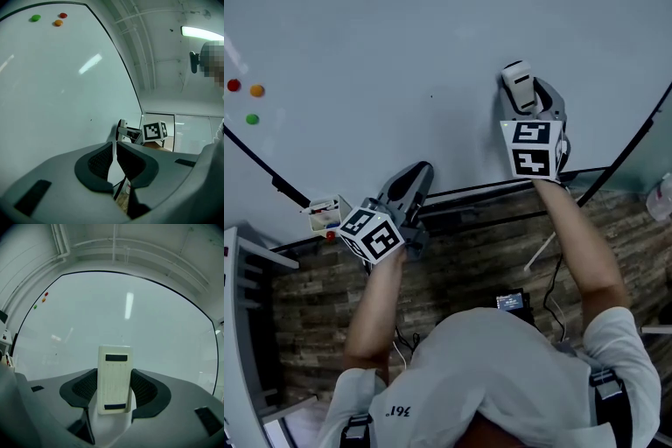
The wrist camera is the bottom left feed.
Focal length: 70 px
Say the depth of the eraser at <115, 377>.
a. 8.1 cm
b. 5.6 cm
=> a
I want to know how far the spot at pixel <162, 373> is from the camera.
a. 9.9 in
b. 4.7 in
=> b
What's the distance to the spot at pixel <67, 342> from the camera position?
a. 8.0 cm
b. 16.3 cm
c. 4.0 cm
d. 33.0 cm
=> b
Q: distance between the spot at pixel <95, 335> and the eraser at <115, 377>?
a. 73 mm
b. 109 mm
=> b
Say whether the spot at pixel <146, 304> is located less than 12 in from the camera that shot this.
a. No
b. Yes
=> b
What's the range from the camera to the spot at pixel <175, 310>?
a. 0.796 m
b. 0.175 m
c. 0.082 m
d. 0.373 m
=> b
